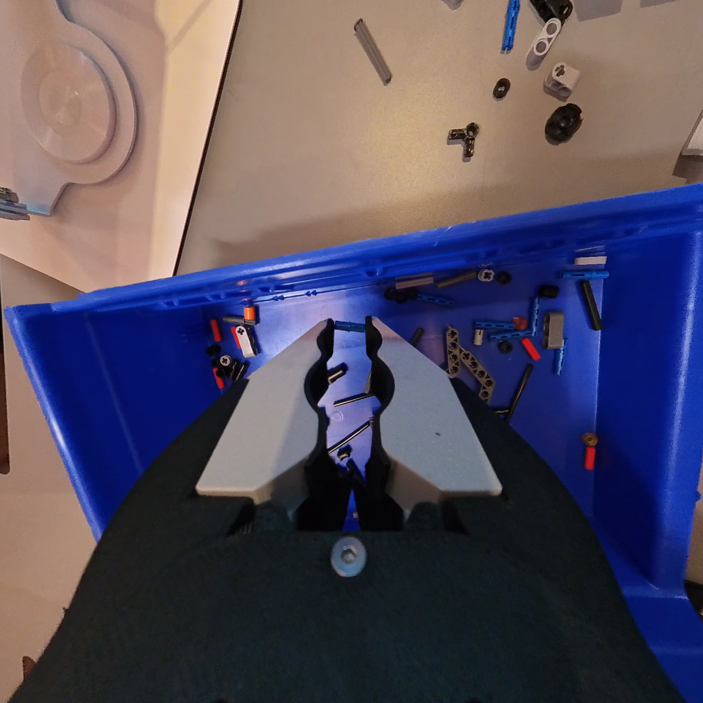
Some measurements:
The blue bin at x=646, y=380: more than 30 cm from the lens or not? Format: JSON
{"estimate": false}
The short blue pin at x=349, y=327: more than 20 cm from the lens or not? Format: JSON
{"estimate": false}
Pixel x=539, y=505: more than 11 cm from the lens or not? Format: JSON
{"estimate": false}
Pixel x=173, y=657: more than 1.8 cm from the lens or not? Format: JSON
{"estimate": true}
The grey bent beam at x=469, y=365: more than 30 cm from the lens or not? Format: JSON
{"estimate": false}
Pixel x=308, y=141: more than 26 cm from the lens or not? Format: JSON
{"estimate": false}
